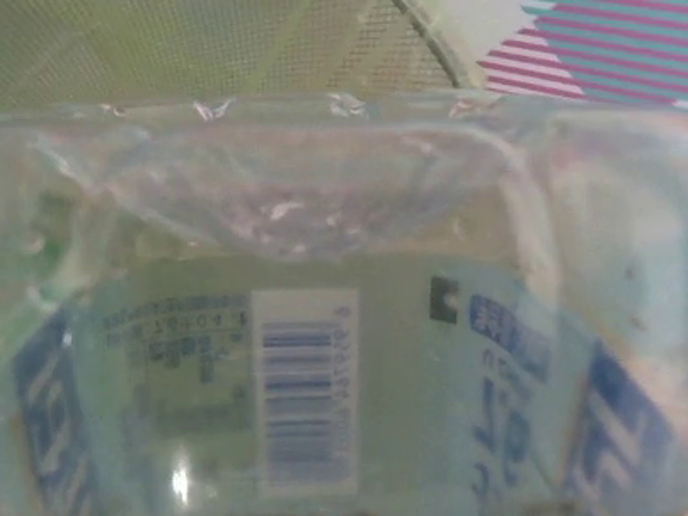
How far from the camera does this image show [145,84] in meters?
0.355

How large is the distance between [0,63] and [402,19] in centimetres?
18.1

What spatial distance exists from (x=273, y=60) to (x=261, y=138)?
0.585 ft

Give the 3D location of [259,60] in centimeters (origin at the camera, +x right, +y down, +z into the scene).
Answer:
(-4.2, -9.9, 33.6)

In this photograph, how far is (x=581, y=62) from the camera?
41.8cm

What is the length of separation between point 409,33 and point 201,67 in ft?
0.366

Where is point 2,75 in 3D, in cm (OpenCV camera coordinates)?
(-15.8, -8.4, 30.1)

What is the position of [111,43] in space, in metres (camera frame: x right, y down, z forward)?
(-0.114, -0.105, 0.322)

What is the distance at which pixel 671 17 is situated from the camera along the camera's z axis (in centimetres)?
37.9

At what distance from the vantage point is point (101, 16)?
0.994ft

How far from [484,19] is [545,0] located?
4.0 centimetres

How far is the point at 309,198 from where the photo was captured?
172 millimetres

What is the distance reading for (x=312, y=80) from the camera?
33.3 cm

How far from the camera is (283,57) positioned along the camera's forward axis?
33.0cm

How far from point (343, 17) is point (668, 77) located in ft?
0.686

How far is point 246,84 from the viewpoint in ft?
1.147

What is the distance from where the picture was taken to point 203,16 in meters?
0.316
